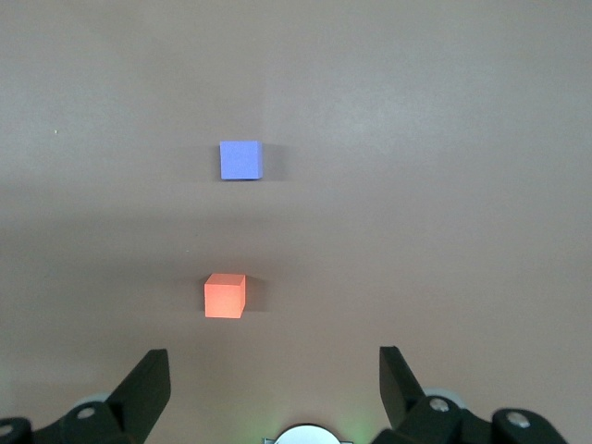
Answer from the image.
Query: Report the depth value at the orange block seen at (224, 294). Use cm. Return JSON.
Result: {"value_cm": 62.0}
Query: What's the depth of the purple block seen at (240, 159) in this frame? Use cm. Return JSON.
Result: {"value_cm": 56.8}
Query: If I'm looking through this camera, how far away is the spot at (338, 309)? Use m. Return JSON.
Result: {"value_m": 0.677}
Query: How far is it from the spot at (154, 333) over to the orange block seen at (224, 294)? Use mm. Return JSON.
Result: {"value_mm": 196}
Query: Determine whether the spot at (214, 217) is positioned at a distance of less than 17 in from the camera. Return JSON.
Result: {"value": false}
